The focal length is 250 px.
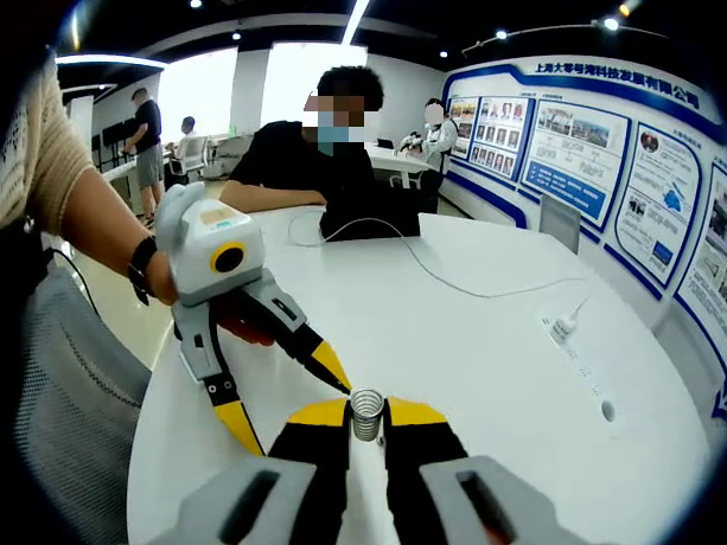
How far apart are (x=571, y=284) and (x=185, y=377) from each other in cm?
81.8

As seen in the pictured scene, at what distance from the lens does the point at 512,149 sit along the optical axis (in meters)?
2.289

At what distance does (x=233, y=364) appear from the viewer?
0.232 meters

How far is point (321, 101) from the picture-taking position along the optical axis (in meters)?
0.473

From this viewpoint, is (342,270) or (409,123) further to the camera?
(409,123)

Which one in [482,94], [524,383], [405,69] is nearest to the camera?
[524,383]

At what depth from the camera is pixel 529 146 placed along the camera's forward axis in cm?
201.4

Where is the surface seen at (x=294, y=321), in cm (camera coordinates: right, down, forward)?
(-5.7, 4.1, 19.9)

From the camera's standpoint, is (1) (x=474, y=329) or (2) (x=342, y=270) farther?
(2) (x=342, y=270)

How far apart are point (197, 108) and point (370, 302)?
15.639 feet

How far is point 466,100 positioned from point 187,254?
429.0 centimetres

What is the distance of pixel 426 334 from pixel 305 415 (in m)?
0.255

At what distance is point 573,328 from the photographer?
0.966 ft

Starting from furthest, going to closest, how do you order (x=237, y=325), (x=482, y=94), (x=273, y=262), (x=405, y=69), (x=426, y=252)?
(x=405, y=69) → (x=482, y=94) → (x=426, y=252) → (x=273, y=262) → (x=237, y=325)

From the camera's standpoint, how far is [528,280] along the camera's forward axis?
1.571 feet

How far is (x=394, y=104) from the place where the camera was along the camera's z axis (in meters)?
3.697

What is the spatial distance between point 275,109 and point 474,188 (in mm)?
3420

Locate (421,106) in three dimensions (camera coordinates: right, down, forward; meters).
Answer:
(1.037, -3.046, 3.737)

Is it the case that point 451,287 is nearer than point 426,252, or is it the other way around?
point 451,287

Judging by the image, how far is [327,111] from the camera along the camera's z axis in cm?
48.9

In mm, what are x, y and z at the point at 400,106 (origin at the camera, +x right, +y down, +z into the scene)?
(638, -2980, 3714)

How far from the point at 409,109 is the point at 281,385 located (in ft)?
15.640

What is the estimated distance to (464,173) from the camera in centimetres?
333.0
